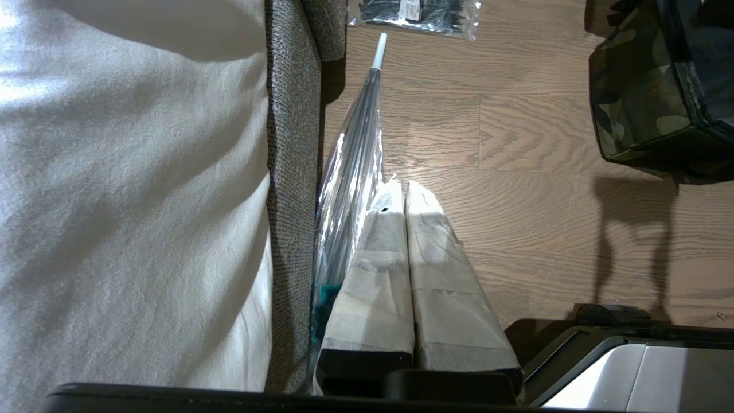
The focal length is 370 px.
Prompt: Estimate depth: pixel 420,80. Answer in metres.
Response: roughly 0.646 m

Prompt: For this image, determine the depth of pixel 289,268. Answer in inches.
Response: roughly 14.4 in

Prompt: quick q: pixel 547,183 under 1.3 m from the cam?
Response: yep

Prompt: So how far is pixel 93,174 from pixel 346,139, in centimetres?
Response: roughly 51.6 cm

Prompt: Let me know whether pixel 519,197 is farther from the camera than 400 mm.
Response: yep

